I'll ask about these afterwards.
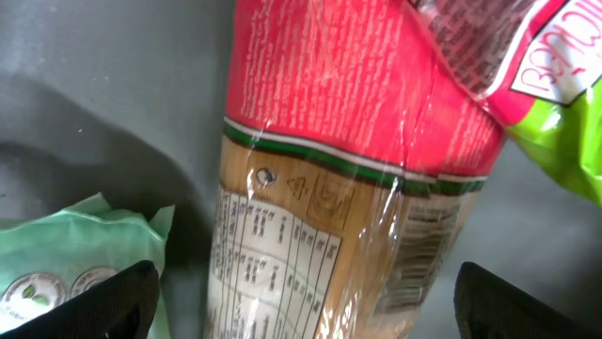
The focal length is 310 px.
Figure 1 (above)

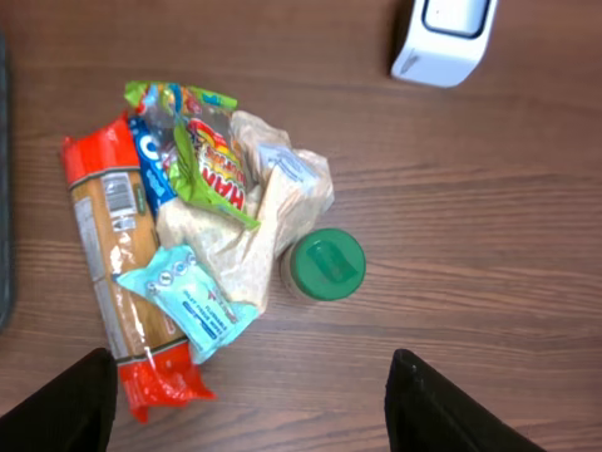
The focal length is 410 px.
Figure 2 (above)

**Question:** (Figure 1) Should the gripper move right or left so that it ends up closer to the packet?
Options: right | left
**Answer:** right

